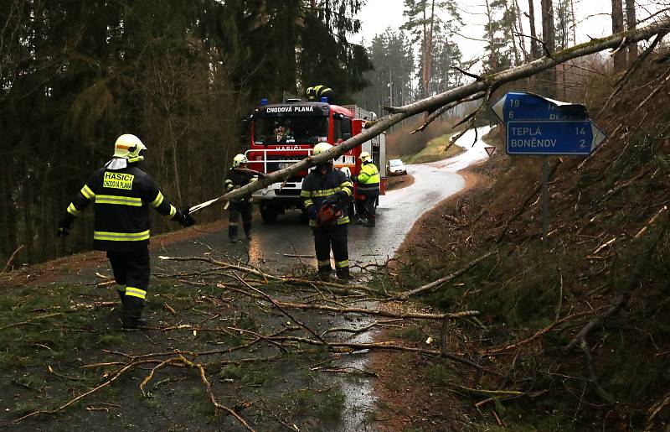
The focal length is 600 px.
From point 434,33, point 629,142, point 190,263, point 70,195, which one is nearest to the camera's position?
point 629,142

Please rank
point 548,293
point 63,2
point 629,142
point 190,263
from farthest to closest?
point 63,2 → point 190,263 → point 629,142 → point 548,293

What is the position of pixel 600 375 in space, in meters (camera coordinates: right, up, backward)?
(2.01, -1.20, -4.51)

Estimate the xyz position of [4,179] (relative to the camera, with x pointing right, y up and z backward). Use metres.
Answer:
(-8.55, 0.93, -15.43)

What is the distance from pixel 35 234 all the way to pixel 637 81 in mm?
16402

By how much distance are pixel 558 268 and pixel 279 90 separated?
17.8 metres

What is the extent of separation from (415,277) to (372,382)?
10.8 ft

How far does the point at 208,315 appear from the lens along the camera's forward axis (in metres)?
6.24

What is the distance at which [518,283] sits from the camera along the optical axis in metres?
5.96

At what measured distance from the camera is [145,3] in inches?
585

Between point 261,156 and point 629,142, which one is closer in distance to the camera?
point 629,142

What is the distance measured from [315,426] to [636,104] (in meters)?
8.68

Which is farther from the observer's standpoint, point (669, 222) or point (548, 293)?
point (548, 293)

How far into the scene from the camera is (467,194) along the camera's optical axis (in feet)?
78.7

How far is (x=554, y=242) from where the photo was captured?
23.9 feet

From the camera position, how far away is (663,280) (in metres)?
4.54

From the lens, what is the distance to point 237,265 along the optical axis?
7.37 metres

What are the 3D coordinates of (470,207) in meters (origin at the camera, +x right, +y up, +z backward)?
(3.89, 0.24, -17.12)

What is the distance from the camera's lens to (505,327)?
18.5ft

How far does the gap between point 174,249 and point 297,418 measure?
7.97m

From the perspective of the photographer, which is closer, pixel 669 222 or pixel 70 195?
pixel 669 222

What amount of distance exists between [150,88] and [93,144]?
214cm

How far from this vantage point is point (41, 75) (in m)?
13.6
